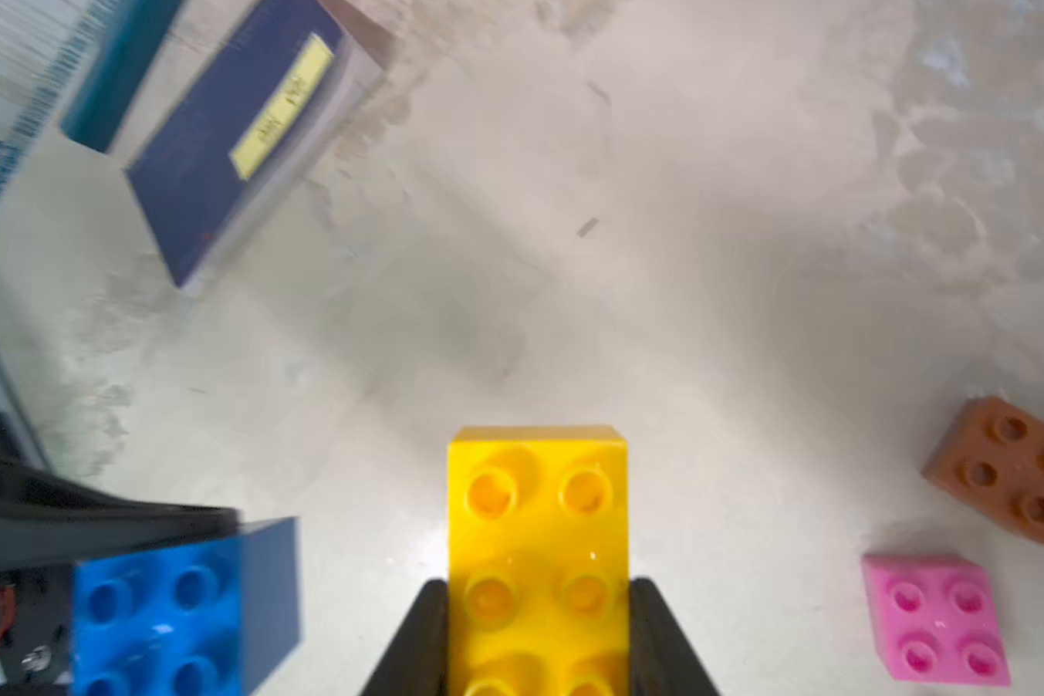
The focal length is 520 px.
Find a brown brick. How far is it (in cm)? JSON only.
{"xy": [1012, 467], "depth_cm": 16.6}
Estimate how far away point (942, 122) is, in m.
0.210
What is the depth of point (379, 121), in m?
0.317
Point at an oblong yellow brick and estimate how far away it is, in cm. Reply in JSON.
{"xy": [536, 503], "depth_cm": 8.7}
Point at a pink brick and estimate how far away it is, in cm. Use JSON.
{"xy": [936, 620], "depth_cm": 16.5}
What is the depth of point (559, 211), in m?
0.264
